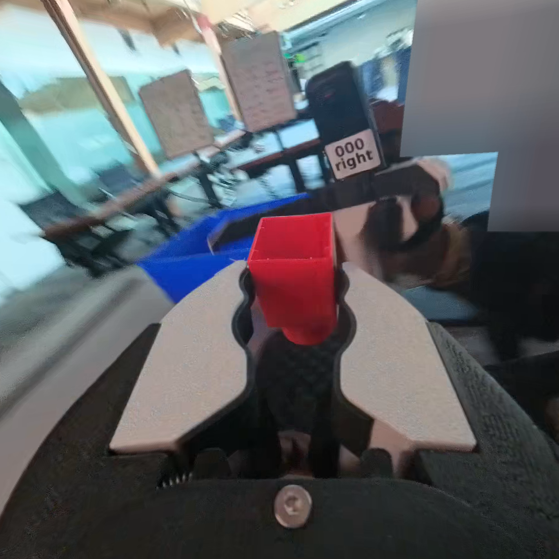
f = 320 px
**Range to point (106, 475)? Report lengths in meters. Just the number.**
0.058

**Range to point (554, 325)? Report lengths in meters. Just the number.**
0.314

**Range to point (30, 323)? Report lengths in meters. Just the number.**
3.095

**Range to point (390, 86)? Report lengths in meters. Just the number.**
4.095

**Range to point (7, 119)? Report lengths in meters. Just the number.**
4.810

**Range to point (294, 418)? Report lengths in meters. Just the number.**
0.279

